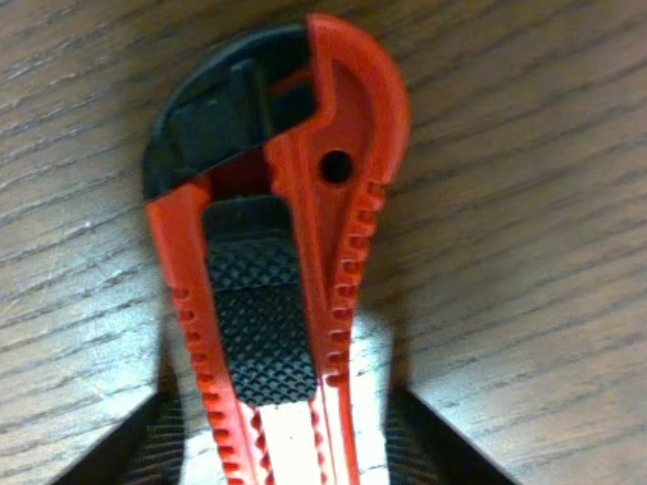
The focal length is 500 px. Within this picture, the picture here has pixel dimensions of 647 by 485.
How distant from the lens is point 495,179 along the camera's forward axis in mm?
80

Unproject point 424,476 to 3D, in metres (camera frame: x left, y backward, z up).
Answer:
(-0.014, -0.070, -0.033)

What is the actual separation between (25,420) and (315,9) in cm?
9.4

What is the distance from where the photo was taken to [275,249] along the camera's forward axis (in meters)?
0.067

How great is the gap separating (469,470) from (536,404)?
1.67 inches

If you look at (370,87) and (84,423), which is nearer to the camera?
(370,87)

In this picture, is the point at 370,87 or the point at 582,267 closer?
the point at 370,87

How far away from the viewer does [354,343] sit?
0.091m

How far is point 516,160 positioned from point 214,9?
5.0 centimetres

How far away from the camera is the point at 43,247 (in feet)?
0.265

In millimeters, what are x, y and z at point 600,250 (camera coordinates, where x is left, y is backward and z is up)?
(-46, -86, -1)

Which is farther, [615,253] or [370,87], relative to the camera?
[615,253]

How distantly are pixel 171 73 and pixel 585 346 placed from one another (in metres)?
0.085

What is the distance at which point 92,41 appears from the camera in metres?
0.069

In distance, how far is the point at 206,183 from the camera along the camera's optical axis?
6.7 centimetres

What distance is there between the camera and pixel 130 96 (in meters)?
0.072

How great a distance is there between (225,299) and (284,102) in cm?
2.8

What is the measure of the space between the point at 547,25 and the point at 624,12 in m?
0.010

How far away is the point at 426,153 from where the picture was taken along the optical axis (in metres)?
0.077

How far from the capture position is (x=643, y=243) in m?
0.085

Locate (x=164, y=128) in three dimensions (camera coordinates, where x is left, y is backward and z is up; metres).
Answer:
(0.022, -0.066, 0.016)
